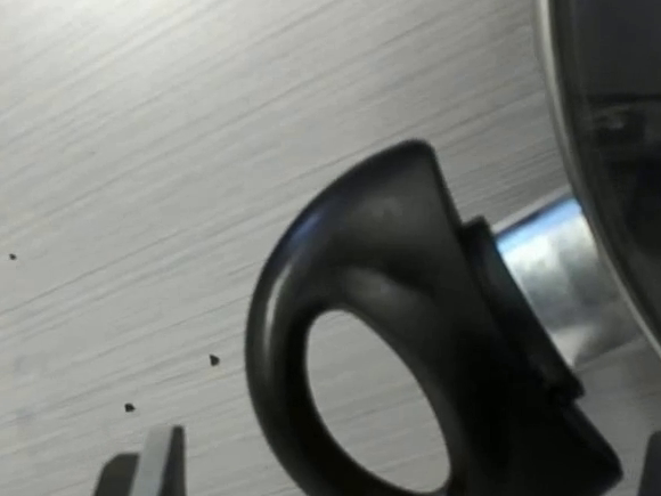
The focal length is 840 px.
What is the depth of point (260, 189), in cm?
26.8
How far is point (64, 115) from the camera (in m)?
0.276
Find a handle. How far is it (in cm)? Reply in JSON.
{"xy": [376, 257], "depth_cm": 16.2}
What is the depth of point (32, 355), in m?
0.315
